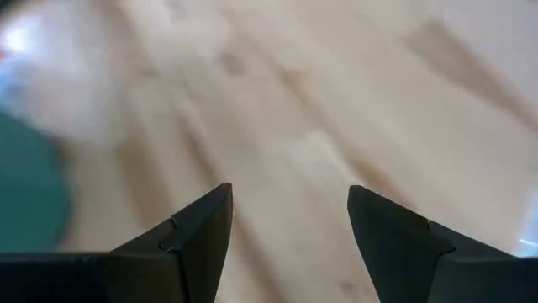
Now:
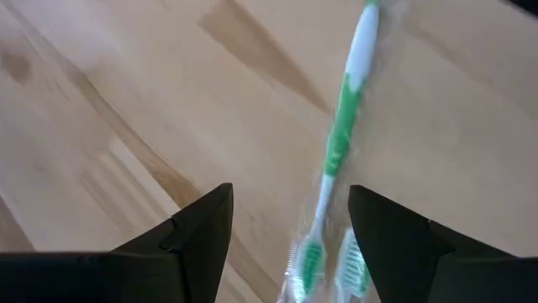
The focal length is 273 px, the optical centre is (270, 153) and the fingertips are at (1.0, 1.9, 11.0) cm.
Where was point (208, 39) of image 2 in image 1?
[409, 54]
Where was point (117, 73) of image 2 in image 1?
[319, 75]
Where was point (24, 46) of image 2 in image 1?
[241, 48]
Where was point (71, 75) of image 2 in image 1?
[279, 74]
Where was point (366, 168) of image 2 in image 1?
out of view
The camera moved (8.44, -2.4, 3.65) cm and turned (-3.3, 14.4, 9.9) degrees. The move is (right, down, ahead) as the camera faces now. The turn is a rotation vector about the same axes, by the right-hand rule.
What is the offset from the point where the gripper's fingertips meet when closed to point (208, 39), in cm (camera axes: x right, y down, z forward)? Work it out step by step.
Same point in image 1: (409, 54)
Lens distortion: small
Corrected for the turn = (409, 54) rotated by (3.3, -14.4, -9.9) degrees = (315, 29)
Disparity in x = 315 − 208 = 107 px
Pixels from centre = 315 − 270 = 45 px
Depth = (focal length × move right − pixels from centre × move ahead) / disparity = (273 × 8.44 − 45 × 3.65) / 107 = (2304.12 − 164.25) / 107 = 2139.87 / 107 = 20.0 cm
Right of the camera ≈ -4.6 cm
Down from the camera ≈ -8.5 cm
From the fingertips = (right, down, depth) − fingertips = (-4.6, -8.5, 20.0) − (1.0, 1.9, 11.0) = (-5.6, -10.4, 9.0) cm
Would closing now pinch that exact spot? no
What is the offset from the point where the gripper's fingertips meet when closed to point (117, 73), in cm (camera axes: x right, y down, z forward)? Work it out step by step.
Same point in image 1: (319, 75)
Lens distortion: small
Corrected for the turn = (319, 75) rotated by (3.3, -14.4, -9.9) degrees = (235, 57)
Disparity in x = 235 − 117 = 118 px
Pixels from centre = 235 − 270 = -35 px
Depth = (focal length × move right − pixels from centre × move ahead) / disparity = (273 × 8.44 − (-35) × 3.65) / 118 = (2304.12 − (-127.75)) / 118 = 2431.87 / 118 = 20.6 cm
Right of the camera ≈ -11.7 cm
Down from the camera ≈ -6.1 cm
From the fingertips = (right, down, depth) − fingertips = (-11.7, -6.1, 20.6) − (1.0, 1.9, 11.0) = (-12.7, -8.0, 9.6) cm
Would closing now pinch that exact spot? no
